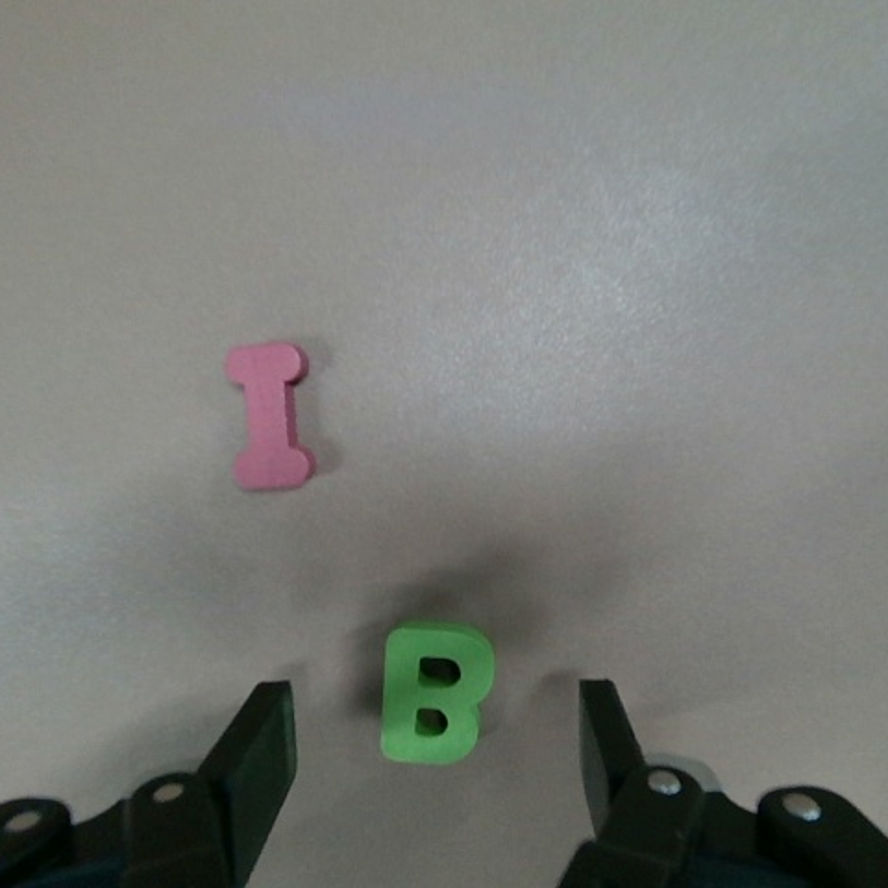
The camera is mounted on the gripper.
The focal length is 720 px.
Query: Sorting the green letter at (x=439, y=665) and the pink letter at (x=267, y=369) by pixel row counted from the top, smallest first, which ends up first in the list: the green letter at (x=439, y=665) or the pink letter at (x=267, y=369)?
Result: the pink letter
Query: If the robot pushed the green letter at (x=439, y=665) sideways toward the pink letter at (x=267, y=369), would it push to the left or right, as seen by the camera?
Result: left
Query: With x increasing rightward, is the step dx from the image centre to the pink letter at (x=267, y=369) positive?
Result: no
